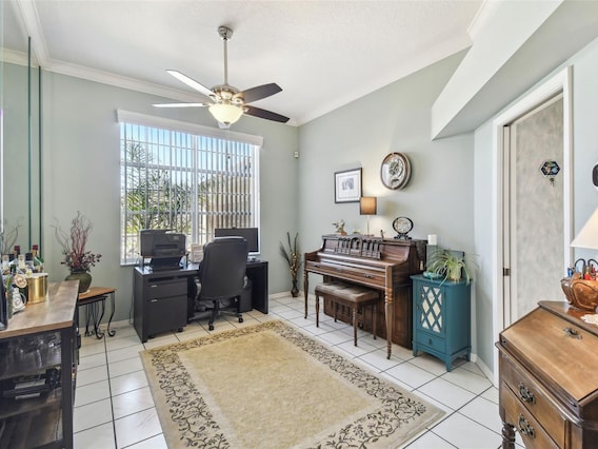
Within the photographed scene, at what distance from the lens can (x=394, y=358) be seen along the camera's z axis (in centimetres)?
287

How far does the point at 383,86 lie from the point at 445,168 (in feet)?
4.65

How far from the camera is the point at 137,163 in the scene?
4.09 metres

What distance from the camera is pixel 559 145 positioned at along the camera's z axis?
2452mm

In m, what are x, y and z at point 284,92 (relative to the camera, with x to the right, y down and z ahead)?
(-0.19, -1.86, 4.23)

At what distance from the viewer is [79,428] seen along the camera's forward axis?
79.8 inches

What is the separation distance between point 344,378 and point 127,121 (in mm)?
3939

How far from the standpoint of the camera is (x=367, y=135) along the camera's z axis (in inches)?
157

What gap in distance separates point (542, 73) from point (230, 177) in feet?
13.2

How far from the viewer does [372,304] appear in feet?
10.9

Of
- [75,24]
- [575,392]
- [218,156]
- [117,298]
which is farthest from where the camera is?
[218,156]

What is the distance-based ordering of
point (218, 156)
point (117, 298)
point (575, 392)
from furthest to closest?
1. point (218, 156)
2. point (117, 298)
3. point (575, 392)

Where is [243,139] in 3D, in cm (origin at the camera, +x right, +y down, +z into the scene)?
(-87, -136, 486)

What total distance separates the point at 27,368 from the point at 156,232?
2.15 metres

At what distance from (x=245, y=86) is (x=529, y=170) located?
11.3 feet

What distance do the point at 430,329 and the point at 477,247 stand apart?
35.3 inches

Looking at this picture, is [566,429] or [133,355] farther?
[133,355]

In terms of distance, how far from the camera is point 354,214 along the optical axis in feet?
13.8

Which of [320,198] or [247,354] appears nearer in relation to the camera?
[247,354]

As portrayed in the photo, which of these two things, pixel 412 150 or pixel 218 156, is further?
pixel 218 156

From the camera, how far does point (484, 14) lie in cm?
239

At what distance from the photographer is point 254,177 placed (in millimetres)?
5096

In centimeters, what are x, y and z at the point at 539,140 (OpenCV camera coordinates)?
(208, -72, 247)
